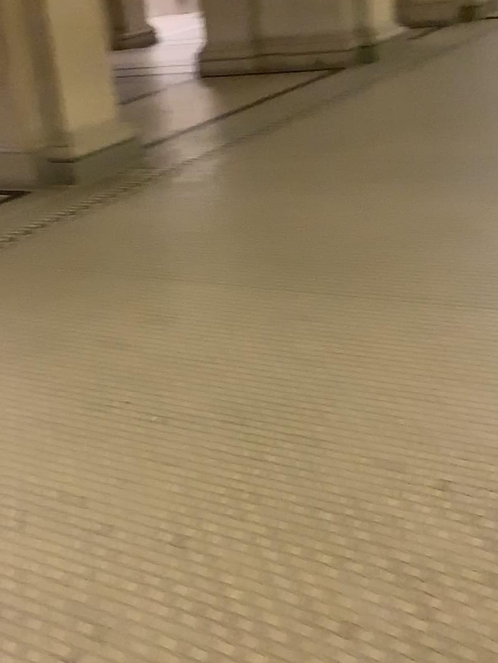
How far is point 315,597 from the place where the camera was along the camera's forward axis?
84.0 inches

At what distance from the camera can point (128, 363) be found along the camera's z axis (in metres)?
3.44

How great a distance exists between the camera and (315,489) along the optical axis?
2543 millimetres

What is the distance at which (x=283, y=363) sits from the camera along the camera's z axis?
3.29 meters

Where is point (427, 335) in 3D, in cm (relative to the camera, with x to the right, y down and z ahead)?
(60, 2, 337)

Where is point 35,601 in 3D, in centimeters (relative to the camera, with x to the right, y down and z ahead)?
(-48, 61, 221)

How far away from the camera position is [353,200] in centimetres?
501

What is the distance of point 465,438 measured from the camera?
8.84ft

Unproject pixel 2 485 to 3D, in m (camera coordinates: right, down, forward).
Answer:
(-0.69, 0.43, 2.73)

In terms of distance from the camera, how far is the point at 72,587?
2.24m

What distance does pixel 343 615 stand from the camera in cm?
207

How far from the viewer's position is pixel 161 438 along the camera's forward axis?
2.89 m
